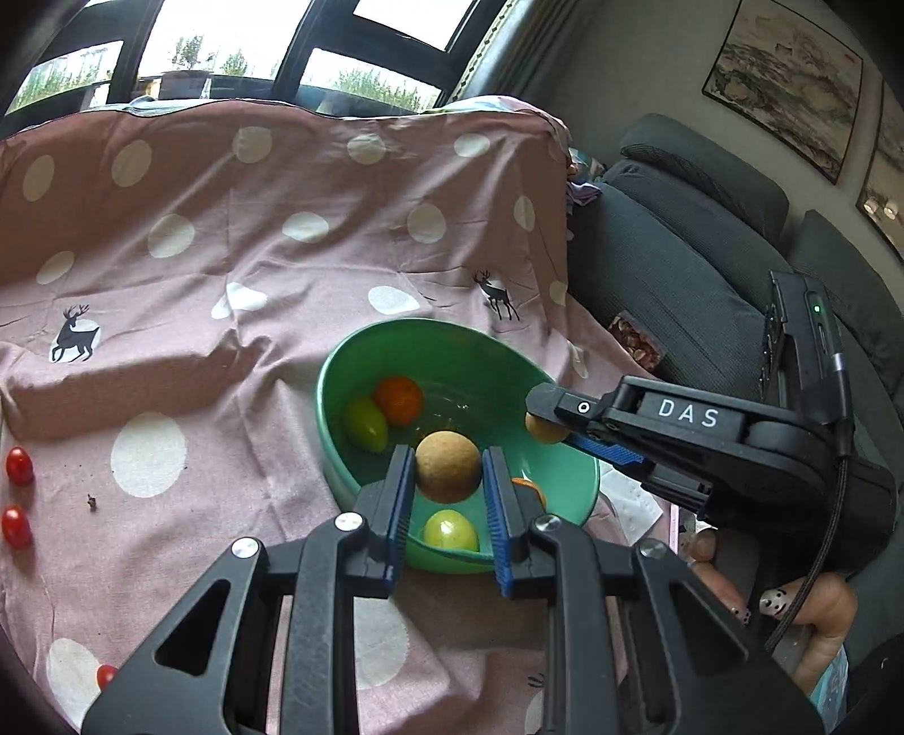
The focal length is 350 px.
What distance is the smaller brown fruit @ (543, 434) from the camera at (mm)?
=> 172 mm
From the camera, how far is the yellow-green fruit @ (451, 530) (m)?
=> 0.199 m
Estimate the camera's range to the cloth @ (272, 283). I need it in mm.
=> 348 mm
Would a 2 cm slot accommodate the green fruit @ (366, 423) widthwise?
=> No
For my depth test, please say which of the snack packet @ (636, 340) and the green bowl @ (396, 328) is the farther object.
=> The snack packet
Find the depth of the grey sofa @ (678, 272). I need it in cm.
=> 63.3 cm
